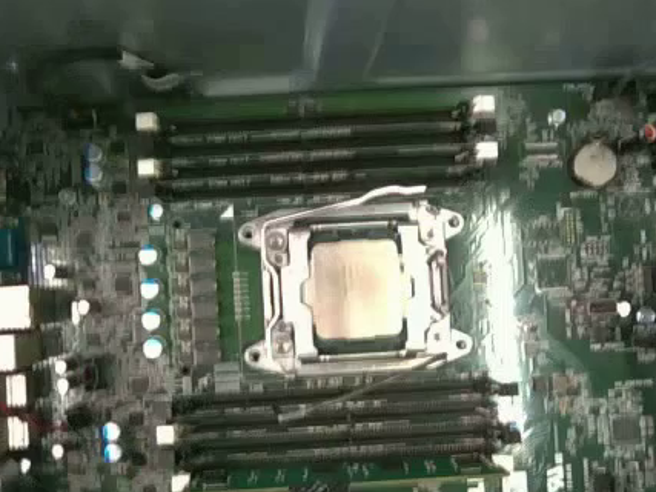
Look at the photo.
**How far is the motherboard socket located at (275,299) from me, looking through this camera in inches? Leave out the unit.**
12.6

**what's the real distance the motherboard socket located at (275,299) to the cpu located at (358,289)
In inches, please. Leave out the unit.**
1.7

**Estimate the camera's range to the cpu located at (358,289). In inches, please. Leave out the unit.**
12.7

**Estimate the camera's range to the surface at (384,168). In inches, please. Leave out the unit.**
13.1

